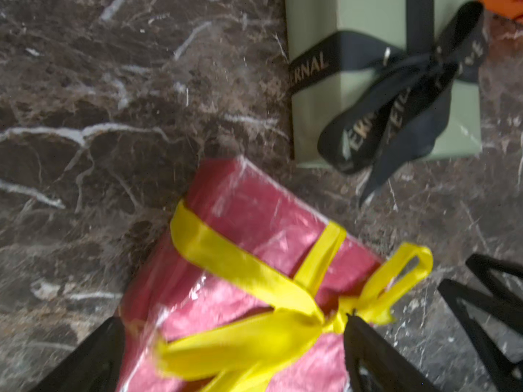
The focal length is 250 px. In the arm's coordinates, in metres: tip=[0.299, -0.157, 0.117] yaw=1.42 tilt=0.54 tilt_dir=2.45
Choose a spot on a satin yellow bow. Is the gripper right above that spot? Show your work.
Satin yellow bow: at (245, 340)
Where the gripper would land: (214, 296)
Error right in the image ≈ 0.017 m
Error up in the image ≈ -0.024 m
Image right, in the arm's axes = (cos(yaw), sin(yaw)) = (cos(1.42), sin(1.42)) = (0.150, 0.989)
Image up, in the arm's axes = (-sin(yaw), cos(yaw)) = (-0.989, 0.150)
Move = error right * image right + error up * image up = 0.017 * (0.150, 0.989) + (-0.024) * (-0.989, 0.150) = (0.026, 0.013) m
Goal = tip + move = (0.299, -0.157) + (0.026, 0.013) = (0.325, -0.144) m
Distance to move = sqrt(0.026^2 + 0.013^2) = 0.029 m
Lined up (within 0.02 m)? 0.029 >= 0.02, so no
